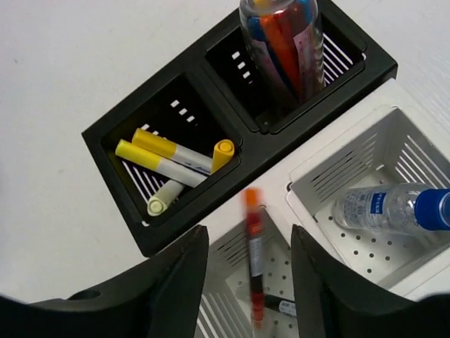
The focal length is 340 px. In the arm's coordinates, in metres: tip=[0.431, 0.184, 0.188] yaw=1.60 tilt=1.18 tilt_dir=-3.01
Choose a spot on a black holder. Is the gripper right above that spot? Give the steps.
Black holder: at (209, 96)
Spot straight below the gripper: (302, 266)
Offset right in the picture ≈ -0.040 m
Offset up in the picture ≈ 0.098 m
Picture right, in the arm's axes = (cos(yaw), sin(yaw)) = (cos(1.60), sin(1.60)) = (-0.029, 1.000)
Picture up, in the arm's axes = (-sin(yaw), cos(yaw)) = (-1.000, -0.029)
Move = offset right × picture right + offset up × picture up = -0.040 × (-0.029, 1.000) + 0.098 × (-1.000, -0.029) = (-0.097, -0.043) m
Target = tip + move = (0.431, 0.184) + (-0.097, -0.043) = (0.334, 0.141) m
Distance to move = √((-0.097)² + (-0.043)²) = 0.106 m
Lined up (within 0.02 m)? 0.106 ≥ 0.02, so no
